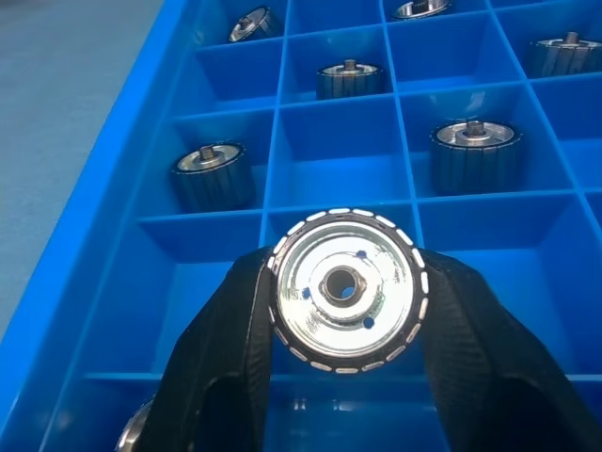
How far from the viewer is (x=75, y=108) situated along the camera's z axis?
0.829 ft

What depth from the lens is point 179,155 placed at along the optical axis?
16.9 centimetres

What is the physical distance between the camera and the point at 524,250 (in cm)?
13.8

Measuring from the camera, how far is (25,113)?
0.26 metres

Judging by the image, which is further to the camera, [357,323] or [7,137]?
[7,137]

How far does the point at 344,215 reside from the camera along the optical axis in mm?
94

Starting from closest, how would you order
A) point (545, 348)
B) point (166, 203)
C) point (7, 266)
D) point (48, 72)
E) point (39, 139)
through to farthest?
point (545, 348) < point (166, 203) < point (7, 266) < point (39, 139) < point (48, 72)

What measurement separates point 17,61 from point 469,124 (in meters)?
0.36

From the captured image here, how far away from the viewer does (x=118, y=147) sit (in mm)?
132

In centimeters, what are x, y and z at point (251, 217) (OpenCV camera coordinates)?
(-1.8, -0.3, 13.1)

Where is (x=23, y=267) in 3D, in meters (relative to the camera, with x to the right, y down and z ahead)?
(-0.135, 0.020, 0.176)

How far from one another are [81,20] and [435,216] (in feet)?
1.23

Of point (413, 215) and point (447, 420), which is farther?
point (413, 215)

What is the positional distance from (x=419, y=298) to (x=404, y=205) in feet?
0.15

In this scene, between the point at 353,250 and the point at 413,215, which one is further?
the point at 413,215

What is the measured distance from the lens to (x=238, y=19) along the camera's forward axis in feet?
0.76

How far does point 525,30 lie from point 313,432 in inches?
7.97

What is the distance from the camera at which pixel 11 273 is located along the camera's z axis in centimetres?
17.5

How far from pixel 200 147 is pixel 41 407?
0.11 m

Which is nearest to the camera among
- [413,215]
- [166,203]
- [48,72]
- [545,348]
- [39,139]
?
[545,348]

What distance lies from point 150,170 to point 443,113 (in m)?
0.13

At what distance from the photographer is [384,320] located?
0.09m

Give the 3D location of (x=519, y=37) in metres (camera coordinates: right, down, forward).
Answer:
(0.108, -0.094, 0.180)
